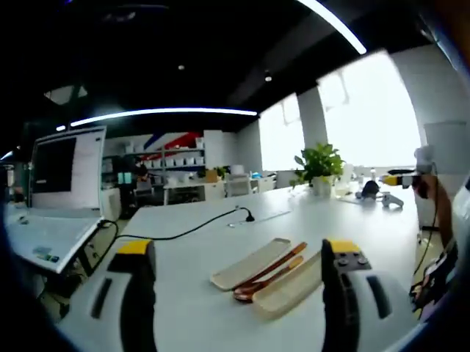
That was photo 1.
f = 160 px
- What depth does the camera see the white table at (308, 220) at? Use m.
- 0.53 m from the camera.
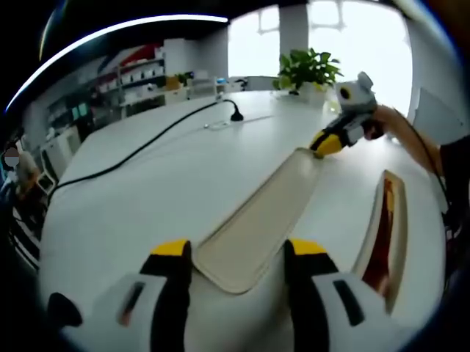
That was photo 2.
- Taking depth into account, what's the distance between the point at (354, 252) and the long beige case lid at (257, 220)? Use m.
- Straight line: 0.10 m.
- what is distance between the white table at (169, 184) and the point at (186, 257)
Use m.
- 0.12 m or so.
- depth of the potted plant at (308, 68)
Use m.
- It's roughly 0.66 m from the lens.
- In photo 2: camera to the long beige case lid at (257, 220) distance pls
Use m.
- Depth: 0.14 m.
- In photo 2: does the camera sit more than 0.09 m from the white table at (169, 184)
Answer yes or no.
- yes
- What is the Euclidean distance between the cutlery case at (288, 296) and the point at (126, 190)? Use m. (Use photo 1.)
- That's roughly 4.25 m.
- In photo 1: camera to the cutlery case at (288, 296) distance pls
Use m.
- It's roughly 0.18 m from the lens.
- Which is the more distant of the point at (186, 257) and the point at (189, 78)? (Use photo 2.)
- The point at (189, 78) is the farther one.
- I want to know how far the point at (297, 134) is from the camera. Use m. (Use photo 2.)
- About 0.33 m from the camera.
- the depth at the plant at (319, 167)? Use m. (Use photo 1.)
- 0.96 m from the camera.
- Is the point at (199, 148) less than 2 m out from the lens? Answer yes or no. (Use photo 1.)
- no
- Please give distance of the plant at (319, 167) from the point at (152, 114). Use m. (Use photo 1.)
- About 4.69 m.
